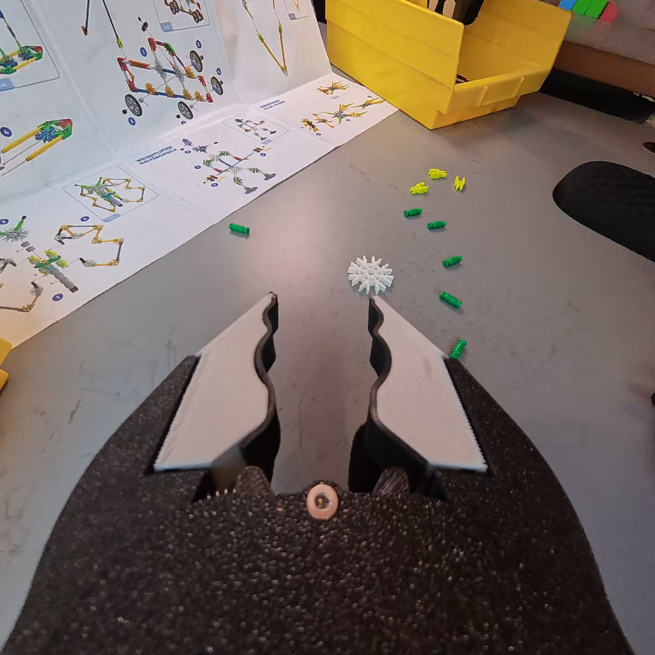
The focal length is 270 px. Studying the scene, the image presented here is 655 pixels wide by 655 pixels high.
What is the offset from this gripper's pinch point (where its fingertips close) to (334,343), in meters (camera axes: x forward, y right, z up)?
(0.048, 0.005, -0.026)

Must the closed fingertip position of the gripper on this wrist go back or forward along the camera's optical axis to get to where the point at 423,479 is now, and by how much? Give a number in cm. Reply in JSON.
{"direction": "back", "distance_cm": 8.8}

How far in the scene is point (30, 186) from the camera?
0.812 ft

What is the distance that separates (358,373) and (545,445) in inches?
4.94

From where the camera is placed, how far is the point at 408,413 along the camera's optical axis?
7.4 centimetres

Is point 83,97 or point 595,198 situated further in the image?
point 595,198

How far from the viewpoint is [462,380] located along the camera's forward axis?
0.279ft

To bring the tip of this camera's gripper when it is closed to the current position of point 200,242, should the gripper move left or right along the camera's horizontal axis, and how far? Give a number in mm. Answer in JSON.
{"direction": "left", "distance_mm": 112}

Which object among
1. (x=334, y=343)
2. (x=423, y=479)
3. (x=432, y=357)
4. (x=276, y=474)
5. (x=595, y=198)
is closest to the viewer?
(x=423, y=479)

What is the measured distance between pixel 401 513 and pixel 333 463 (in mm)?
118

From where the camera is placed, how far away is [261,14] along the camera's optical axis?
0.359 meters

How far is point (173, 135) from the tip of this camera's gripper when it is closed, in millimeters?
319

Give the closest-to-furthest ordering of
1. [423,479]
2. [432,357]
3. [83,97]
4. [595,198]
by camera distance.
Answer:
1. [423,479]
2. [432,357]
3. [83,97]
4. [595,198]

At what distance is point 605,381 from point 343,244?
22.7 centimetres

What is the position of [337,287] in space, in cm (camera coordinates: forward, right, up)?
(22.8, 0.8, 3.3)

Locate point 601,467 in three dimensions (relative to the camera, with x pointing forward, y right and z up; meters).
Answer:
(0.169, 0.169, -0.086)

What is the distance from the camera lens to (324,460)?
160 mm

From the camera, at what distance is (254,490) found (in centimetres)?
5.7

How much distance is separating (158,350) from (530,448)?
0.670 feet

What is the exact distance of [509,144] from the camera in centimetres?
37.7

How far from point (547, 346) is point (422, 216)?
0.163 m

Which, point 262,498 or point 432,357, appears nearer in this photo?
point 262,498

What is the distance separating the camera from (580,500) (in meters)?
0.159

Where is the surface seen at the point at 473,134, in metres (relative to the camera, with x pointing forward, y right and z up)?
(0.384, 0.204, 0.269)

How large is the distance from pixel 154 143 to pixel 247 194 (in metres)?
0.138

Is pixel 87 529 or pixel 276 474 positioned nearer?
pixel 87 529

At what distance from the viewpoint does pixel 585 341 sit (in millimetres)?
218
